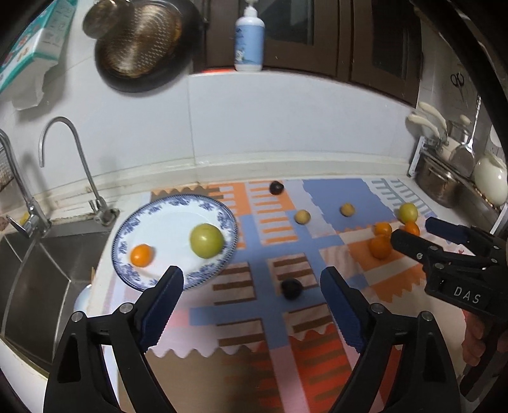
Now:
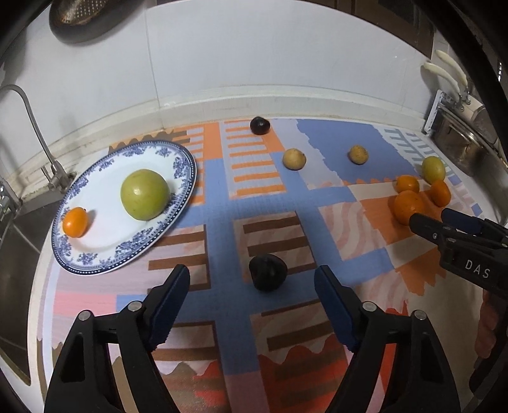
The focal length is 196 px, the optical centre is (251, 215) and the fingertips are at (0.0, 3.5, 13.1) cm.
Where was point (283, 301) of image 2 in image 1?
[301, 304]
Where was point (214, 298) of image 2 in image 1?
[259, 305]
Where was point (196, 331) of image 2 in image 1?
[250, 324]
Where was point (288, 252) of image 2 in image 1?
[302, 277]
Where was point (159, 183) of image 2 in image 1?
[219, 235]
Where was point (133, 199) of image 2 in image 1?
[202, 244]
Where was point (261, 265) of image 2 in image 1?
[288, 283]
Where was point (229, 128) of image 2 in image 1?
[252, 188]
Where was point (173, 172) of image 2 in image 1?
[219, 224]
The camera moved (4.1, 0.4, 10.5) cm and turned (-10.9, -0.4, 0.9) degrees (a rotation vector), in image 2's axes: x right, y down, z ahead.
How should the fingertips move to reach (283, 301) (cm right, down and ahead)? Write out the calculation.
Same point in image 1: (301, 304)
Lens distortion: too large to triangulate
Depth ≈ 13.1 cm
Right of the camera ≈ 2.3 cm
Down from the camera ≈ 6.2 cm
Offset = (right, down, depth) − fingertips = (2.3, 6.2, 13.1) − (0.0, 3.5, 13.1) = (2.3, 2.7, 0.0) cm
Would the fingertips close on that exact spot? no
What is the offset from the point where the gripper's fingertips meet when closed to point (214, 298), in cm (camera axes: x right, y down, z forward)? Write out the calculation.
Same point in image 1: (259, 305)
Lens distortion: too large to triangulate
Depth ≈ 13.2 cm
Right of the camera ≈ -2.7 cm
Down from the camera ≈ 6.1 cm
Offset = (right, down, depth) − fingertips = (-2.7, 6.1, 13.2) − (0.0, 3.5, 13.1) = (-2.7, 2.6, 0.1) cm
Would the fingertips close on that exact spot? no
